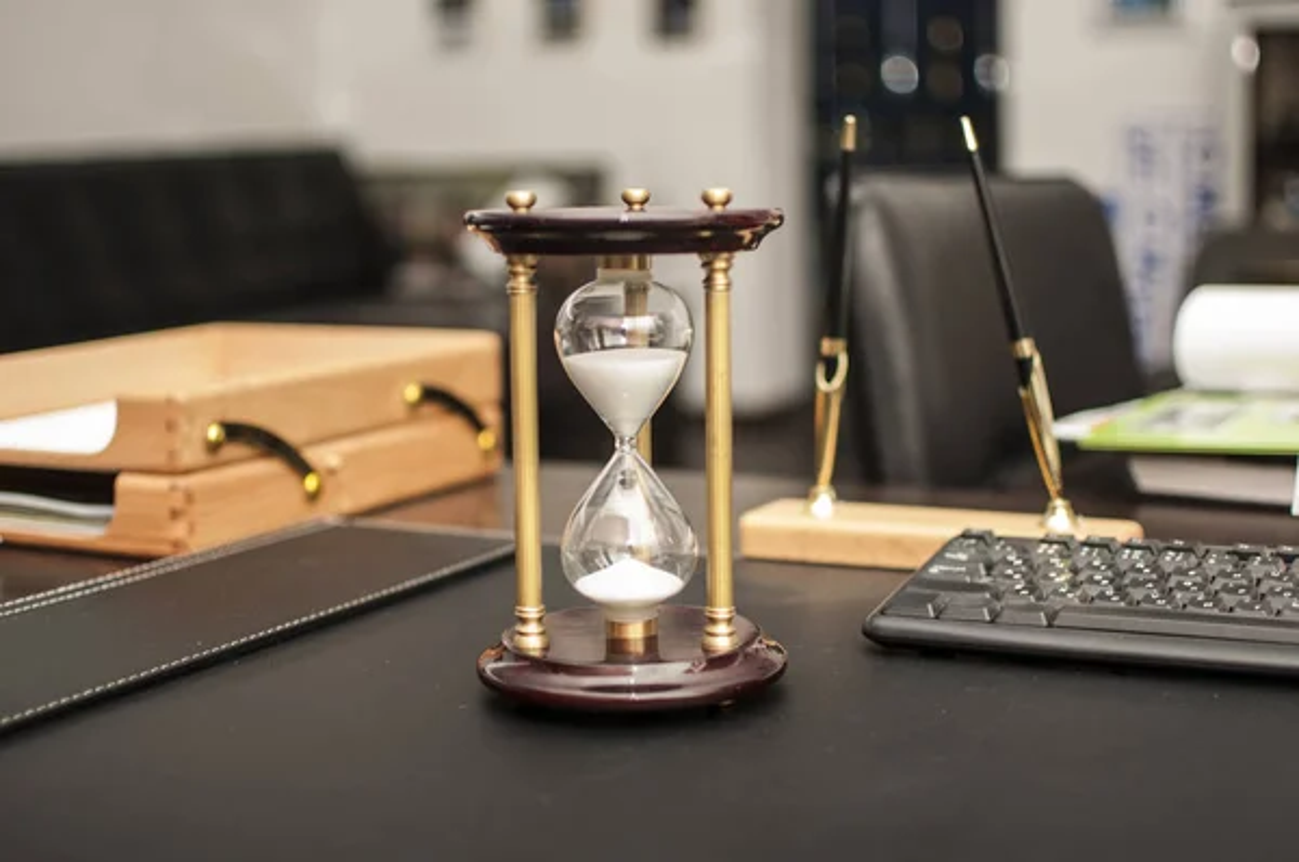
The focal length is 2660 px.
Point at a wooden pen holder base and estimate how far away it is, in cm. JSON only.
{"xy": [884, 533], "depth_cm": 118.2}
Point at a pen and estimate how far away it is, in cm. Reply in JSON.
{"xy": [1022, 356], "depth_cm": 121.2}
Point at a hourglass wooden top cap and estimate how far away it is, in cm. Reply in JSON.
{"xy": [624, 226], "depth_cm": 95.2}
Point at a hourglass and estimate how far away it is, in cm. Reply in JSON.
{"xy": [626, 492], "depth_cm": 98.7}
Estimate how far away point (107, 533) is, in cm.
124.0
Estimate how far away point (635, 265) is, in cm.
96.9
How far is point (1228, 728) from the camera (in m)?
0.94
